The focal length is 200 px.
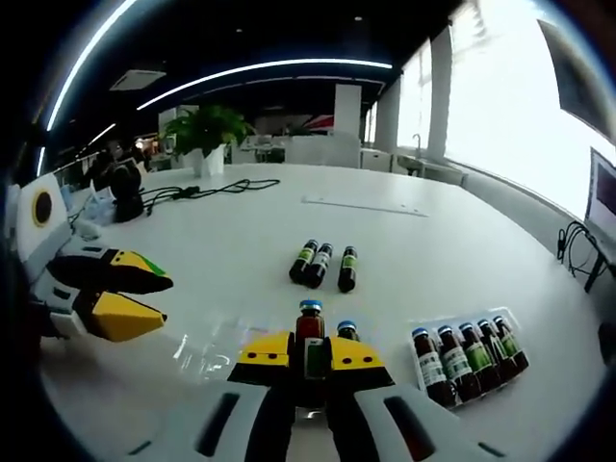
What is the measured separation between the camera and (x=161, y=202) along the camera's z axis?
456 millimetres

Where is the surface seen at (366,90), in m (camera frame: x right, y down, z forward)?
(1.365, -4.051, 4.439)

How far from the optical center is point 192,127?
0.581 metres

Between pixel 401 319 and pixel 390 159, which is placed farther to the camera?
pixel 390 159

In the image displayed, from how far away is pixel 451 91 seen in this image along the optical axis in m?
1.377

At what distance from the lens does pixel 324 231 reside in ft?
1.077

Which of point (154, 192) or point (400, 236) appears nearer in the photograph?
point (400, 236)

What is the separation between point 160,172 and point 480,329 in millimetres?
1573

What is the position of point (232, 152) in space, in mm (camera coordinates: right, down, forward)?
(-1978, -2005, 4208)

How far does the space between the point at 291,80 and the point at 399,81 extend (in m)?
2.681

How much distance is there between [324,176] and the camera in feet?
2.326

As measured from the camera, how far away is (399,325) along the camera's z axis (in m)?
0.165

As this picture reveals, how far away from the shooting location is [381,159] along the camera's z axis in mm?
2606

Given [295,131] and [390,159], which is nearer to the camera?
[390,159]

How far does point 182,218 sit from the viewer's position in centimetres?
36.3

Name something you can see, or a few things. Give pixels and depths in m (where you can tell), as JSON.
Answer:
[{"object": "potted plant", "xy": [205, 130], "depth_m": 0.606}, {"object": "flat strip", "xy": [361, 205], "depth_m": 0.450}, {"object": "small brown medicine bottle", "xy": [309, 338], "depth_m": 0.099}, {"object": "clear tray", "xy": [508, 320]}]

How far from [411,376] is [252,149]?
4784 millimetres

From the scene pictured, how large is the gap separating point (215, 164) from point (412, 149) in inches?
121.28
